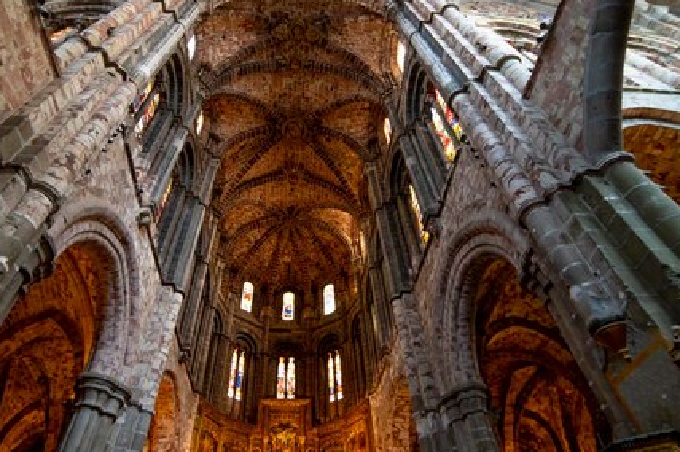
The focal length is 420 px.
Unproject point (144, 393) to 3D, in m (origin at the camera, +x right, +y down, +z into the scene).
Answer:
(-4.21, 3.59, 8.59)

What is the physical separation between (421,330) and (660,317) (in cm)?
726

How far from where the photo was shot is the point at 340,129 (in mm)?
18321

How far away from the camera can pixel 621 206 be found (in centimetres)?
477

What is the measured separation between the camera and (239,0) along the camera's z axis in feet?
48.0

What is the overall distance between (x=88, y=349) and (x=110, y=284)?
206 centimetres

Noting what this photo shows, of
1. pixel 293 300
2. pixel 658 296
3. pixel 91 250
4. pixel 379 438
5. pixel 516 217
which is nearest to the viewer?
pixel 658 296

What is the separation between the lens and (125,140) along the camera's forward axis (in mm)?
8094

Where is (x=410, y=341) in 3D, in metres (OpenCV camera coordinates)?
(1.69, 2.89, 10.62)

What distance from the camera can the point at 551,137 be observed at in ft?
19.8

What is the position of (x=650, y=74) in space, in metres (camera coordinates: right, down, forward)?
(6.48, -3.18, 9.70)

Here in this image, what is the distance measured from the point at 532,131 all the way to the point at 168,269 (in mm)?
9199

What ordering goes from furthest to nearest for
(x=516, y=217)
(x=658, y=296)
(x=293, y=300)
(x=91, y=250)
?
(x=293, y=300)
(x=91, y=250)
(x=516, y=217)
(x=658, y=296)

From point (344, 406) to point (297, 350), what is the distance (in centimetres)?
415

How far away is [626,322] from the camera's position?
4058 millimetres

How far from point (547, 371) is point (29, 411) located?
1589 centimetres

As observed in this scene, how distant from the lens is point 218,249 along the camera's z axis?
19.3 metres

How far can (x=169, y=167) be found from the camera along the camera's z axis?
11439mm

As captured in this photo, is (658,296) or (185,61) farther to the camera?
(185,61)

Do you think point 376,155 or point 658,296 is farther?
point 376,155

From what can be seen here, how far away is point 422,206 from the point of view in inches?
443

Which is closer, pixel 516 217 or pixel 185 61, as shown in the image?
pixel 516 217

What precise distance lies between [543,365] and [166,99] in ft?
44.3
